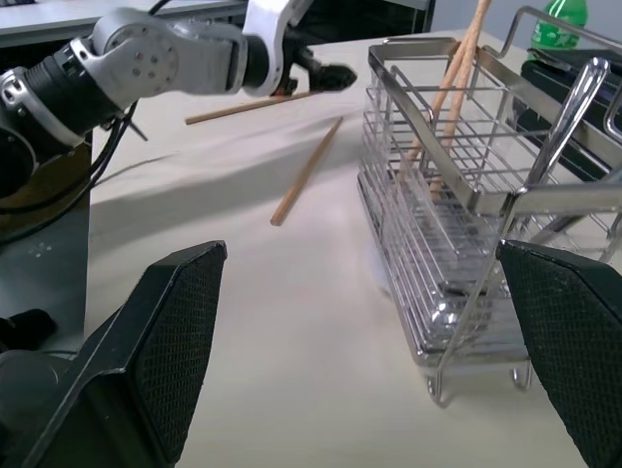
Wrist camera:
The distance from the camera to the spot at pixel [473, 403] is 239 millimetres.
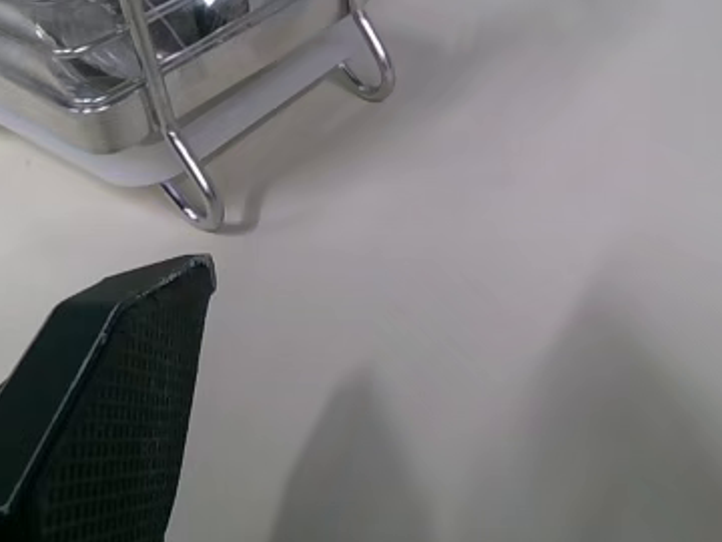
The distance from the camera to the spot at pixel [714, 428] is 115 millimetres.
